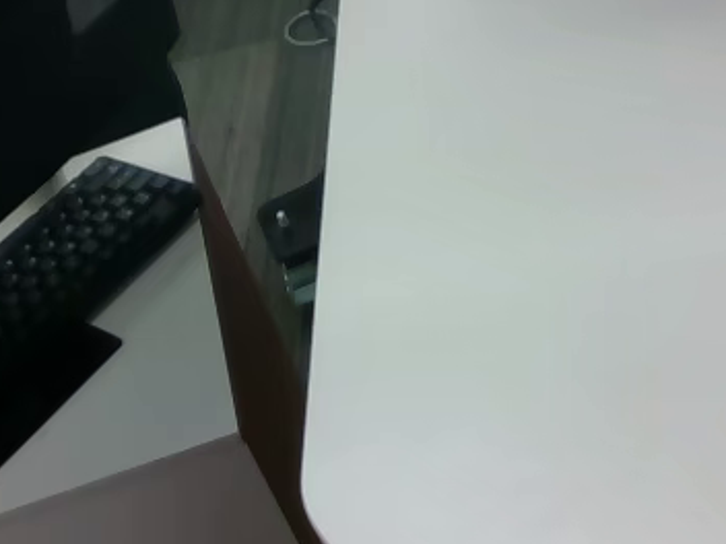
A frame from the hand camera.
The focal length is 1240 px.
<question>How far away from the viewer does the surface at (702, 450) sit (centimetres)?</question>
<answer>About 42 centimetres.</answer>
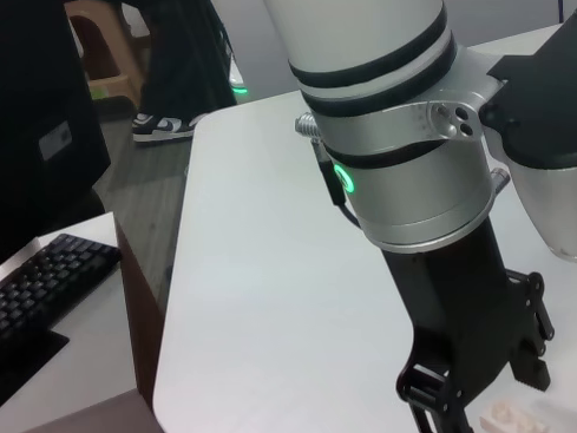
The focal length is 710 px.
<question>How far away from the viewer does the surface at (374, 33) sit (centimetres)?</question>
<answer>About 22 centimetres.</answer>
